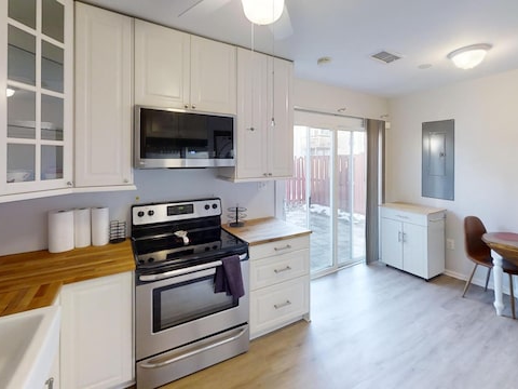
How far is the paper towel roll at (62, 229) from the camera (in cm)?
195.7
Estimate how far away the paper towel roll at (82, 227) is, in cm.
205.3
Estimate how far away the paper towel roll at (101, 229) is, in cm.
209.8
